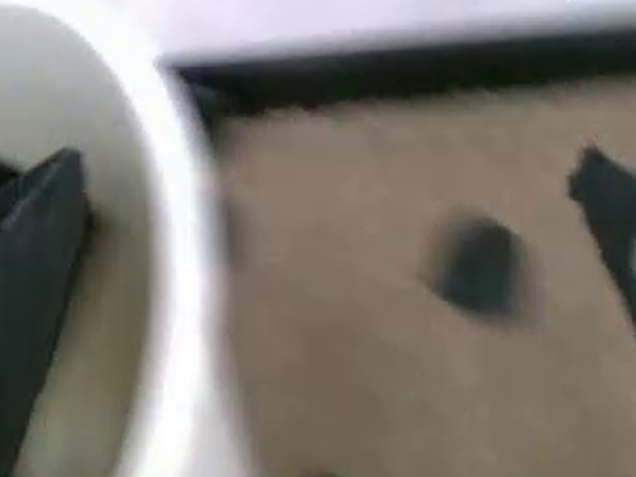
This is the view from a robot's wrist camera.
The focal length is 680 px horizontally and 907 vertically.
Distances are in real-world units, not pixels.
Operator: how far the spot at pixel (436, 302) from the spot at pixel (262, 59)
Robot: 19.5 cm.
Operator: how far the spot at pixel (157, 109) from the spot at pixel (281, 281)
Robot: 28.7 cm.
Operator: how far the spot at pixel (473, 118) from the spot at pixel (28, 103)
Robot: 35.7 cm.
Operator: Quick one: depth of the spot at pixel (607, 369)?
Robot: 45.4 cm.
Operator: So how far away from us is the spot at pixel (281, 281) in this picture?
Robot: 51.1 cm.
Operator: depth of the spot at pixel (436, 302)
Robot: 48.8 cm.
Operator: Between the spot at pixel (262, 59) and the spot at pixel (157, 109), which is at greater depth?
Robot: The spot at pixel (262, 59).
